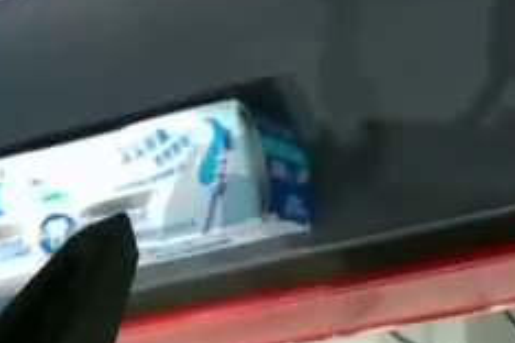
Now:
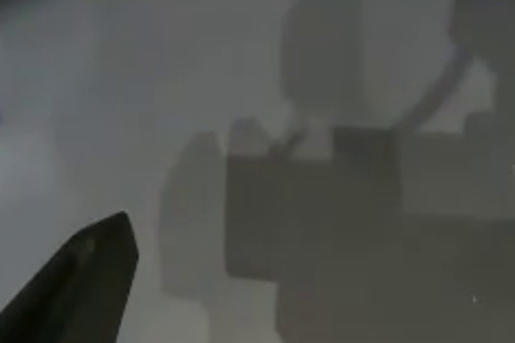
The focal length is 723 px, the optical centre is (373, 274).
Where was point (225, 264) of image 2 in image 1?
[487, 43]
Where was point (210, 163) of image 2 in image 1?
out of view
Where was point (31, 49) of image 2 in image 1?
out of view
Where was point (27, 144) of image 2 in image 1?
out of view
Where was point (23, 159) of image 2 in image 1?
out of view
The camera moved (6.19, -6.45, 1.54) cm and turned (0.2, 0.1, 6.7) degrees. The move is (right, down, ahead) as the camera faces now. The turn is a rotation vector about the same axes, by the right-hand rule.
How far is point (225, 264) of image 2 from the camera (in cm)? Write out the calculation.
Same point in image 1: (487, 43)
Lens distortion: small
With the camera's turn undone = (487, 43) rotated by (-0.2, -0.1, -6.7) degrees = (458, 34)
Shift in x = 458 - 225 = 233 px
Pixels from centre = 458 - 373 = 85 px
Depth = (focal length * move right - pixels from centre * move ahead) / shift = (723 * 6.19 - 85 * 1.54) / 233 = (4475.37 - 130.9) / 233 = 4344.47 / 233 = 18.6 cm
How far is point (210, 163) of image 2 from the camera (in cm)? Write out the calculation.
Same point in image 1: out of view, so can't triangulate
Estimated depth: about 18.5 cm
